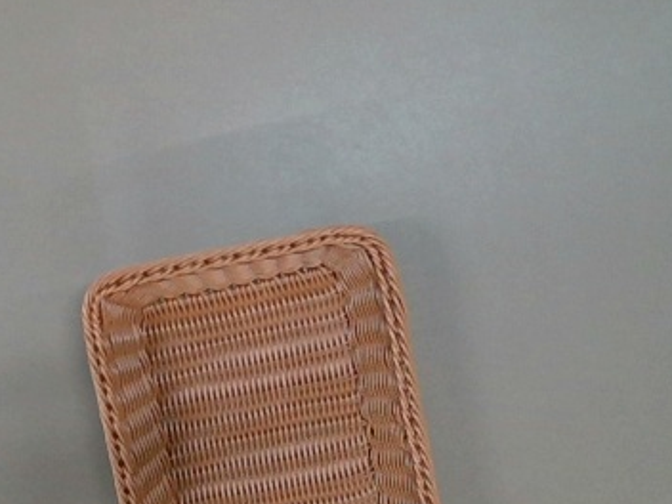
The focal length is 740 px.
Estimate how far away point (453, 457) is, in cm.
62.4
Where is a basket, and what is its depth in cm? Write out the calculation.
Pixel: (252, 365)
Endpoints: (117, 490), (424, 429)
Size in the image = sqrt((424 - 117)^2 + (490 - 429)^2) = 313 px
Physical size ≈ 24.4 cm
Depth = focal length * physical size / size in the image = 740 * 24.4 / 313 = 57.7 cm
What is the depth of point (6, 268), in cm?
63.5
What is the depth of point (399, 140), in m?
0.615
